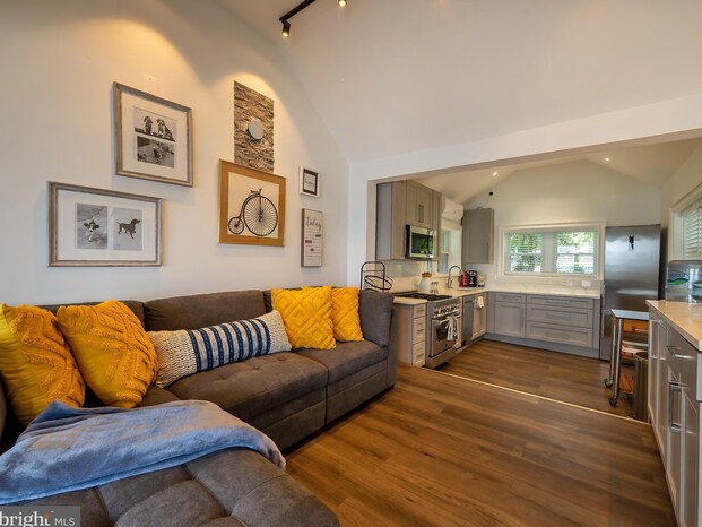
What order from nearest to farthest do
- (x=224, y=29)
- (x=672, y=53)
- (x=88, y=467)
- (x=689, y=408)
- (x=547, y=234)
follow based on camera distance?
(x=88, y=467) < (x=689, y=408) < (x=672, y=53) < (x=224, y=29) < (x=547, y=234)

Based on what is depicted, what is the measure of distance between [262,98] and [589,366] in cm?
502

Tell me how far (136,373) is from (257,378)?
0.57m

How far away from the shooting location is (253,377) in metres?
1.70

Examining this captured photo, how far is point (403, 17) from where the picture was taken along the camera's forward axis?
2237mm

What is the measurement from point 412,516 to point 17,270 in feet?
7.79

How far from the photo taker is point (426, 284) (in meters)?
4.69

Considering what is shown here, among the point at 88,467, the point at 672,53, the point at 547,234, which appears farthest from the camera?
the point at 547,234

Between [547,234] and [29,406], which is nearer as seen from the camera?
[29,406]

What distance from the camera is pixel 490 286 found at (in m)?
5.59

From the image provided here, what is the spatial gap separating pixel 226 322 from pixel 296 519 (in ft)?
5.20

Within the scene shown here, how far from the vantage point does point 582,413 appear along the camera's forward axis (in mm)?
2301

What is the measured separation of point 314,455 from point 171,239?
176 cm

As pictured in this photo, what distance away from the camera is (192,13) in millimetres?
2295

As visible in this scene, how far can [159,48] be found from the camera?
6.93 ft

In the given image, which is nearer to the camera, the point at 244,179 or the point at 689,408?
the point at 689,408

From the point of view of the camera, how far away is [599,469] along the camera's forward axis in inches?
66.4

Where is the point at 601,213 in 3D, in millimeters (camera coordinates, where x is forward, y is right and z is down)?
(4627, 3923, -783)

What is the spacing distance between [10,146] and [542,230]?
6.25 m

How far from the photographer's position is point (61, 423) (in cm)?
99

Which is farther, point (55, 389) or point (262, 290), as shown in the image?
point (262, 290)

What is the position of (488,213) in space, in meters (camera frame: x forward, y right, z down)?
(5.54, 2.57, -0.93)

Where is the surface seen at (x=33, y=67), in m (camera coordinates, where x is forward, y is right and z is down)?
(1.66, -1.74, -1.08)
